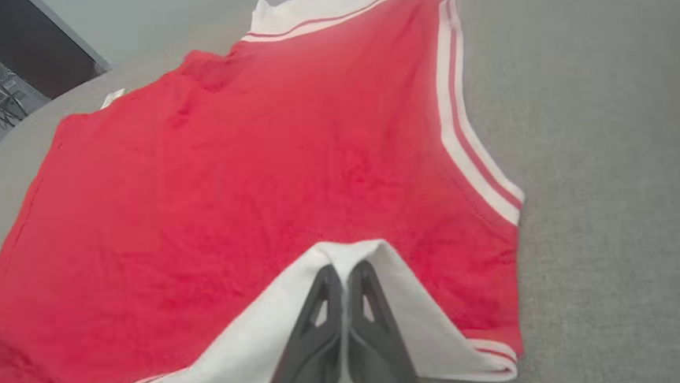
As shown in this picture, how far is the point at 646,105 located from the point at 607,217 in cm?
6.1

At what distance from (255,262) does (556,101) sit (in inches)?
7.22

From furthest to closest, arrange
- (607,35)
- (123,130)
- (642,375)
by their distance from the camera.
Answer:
(123,130)
(607,35)
(642,375)

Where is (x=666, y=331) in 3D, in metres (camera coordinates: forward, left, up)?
(0.137, -0.123, -0.052)

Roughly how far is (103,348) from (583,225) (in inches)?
11.35

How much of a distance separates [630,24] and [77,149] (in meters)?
0.463

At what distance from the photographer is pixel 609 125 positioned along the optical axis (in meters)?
0.185

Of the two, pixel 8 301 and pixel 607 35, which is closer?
pixel 607 35

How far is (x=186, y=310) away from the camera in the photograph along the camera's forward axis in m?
0.228

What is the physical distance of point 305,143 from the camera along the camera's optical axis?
10.19 inches

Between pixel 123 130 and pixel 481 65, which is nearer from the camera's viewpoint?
pixel 481 65

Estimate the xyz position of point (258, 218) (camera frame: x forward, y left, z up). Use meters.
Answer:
(0.239, 0.050, -0.017)

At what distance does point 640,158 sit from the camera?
172 mm

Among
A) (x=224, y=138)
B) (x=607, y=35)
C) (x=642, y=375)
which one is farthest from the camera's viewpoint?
(x=224, y=138)

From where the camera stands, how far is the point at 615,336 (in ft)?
0.467

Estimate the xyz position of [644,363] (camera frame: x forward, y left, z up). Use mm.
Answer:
(135, -114, -64)

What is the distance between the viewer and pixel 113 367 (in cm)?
23.4

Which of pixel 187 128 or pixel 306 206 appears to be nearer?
pixel 306 206

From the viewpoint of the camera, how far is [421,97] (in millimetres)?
237

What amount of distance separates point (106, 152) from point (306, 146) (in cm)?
23.0

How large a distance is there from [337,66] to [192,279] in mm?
178

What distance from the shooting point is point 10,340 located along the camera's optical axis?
0.280 meters

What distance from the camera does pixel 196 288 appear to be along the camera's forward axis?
0.759ft
